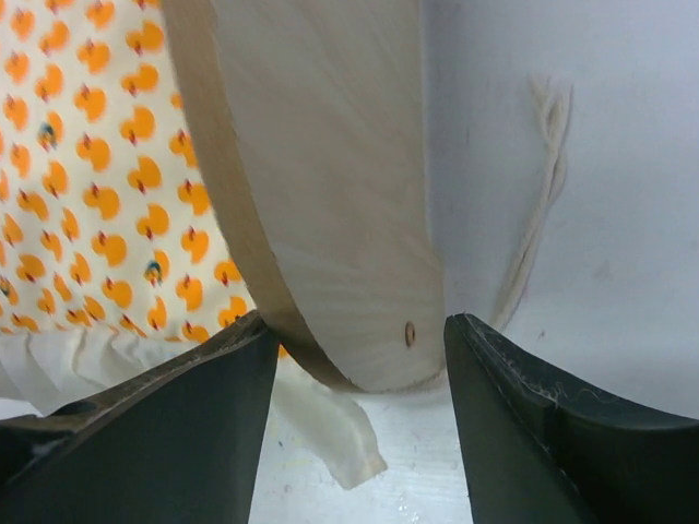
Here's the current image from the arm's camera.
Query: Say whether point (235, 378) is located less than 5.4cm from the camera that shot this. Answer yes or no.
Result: no
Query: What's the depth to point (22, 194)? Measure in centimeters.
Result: 24cm
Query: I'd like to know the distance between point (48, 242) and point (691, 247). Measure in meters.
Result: 0.36m
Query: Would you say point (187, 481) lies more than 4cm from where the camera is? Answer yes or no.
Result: yes
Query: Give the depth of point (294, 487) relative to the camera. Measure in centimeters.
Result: 34cm
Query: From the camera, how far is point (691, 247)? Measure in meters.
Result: 0.28m
